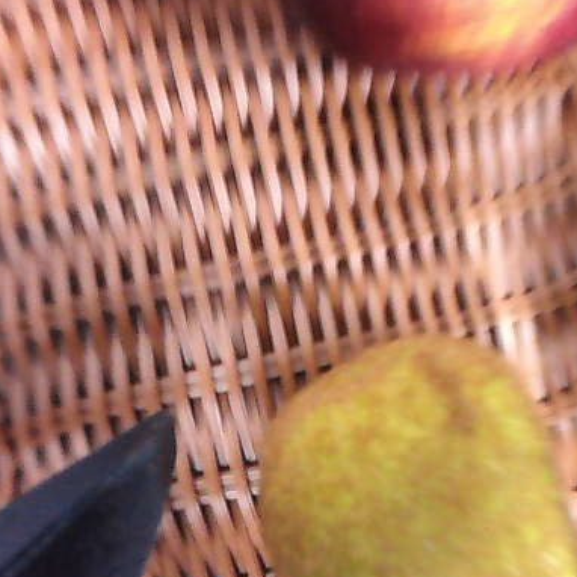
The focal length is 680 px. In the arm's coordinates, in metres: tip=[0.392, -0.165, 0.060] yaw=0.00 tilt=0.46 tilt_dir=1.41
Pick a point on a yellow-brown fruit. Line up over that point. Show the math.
Yellow-brown fruit: pixel (420, 488)
Where the gripper would land: (391, 426)
Offset right in the picture ≈ 0.002 m
Offset up in the picture ≈ -0.006 m
Picture right, in the arm's axes = (cos(yaw), sin(yaw)) = (cos(0.00), sin(0.00)) = (1.000, 0.000)
Picture up, in the arm's axes = (-sin(yaw), cos(yaw)) = (0.000, 1.000)
Move = offset right × picture right + offset up × picture up = 0.002 × (1.000, 0.000) + (-0.006) × (0.000, 1.000) = (0.002, -0.006) m
Target = tip + move = (0.392, -0.165) + (0.002, -0.006) = (0.394, -0.171) m
Length of the move = √(0.002² + (-0.006)²) = 0.006 m
Already lined up (within 0.02 m)? 0.006 < 0.02, so yes
